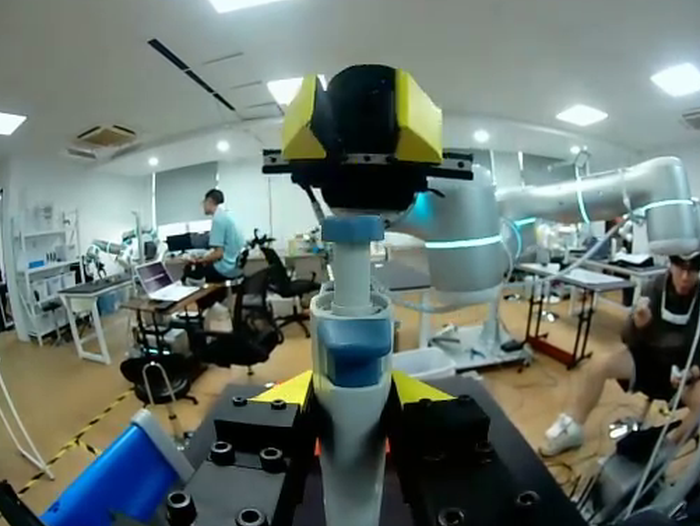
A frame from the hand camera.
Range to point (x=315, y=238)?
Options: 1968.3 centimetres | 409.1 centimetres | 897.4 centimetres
409.1 centimetres
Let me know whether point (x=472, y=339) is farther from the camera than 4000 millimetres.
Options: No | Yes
No
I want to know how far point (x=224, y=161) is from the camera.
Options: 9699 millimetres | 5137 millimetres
5137 millimetres
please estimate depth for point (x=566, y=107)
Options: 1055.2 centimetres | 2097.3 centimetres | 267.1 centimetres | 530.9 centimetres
267.1 centimetres
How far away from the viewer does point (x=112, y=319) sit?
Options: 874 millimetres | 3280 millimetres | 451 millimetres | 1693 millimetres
3280 millimetres
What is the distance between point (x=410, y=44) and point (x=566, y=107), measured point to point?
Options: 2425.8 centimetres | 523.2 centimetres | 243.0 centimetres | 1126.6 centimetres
243.0 centimetres
